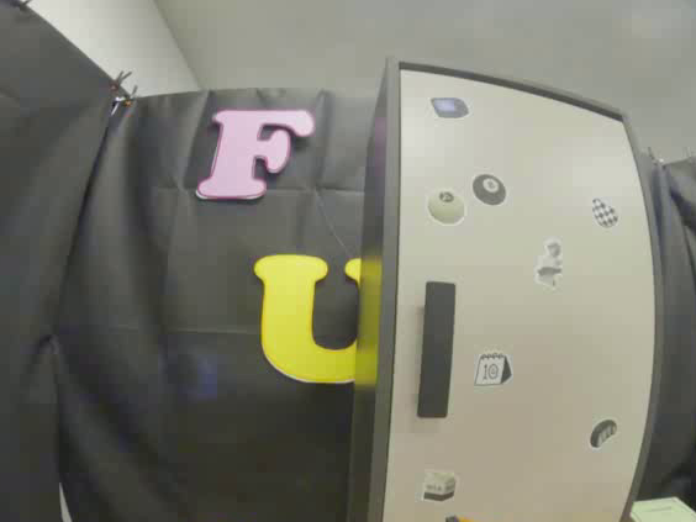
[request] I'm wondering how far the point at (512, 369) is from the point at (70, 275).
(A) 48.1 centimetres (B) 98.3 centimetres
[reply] B
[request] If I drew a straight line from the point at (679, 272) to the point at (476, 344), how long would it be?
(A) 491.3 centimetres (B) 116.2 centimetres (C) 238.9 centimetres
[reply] B
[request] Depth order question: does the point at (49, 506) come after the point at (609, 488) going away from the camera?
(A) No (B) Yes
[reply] B
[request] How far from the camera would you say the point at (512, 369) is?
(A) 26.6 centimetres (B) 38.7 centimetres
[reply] B
